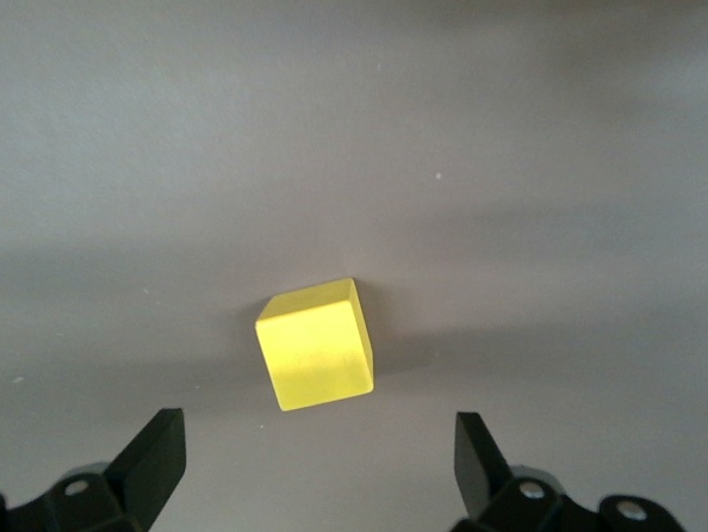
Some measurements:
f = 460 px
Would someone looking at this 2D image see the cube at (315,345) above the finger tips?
Yes.
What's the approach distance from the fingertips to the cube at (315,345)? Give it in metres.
0.062m ahead.
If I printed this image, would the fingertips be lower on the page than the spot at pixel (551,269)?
Yes.
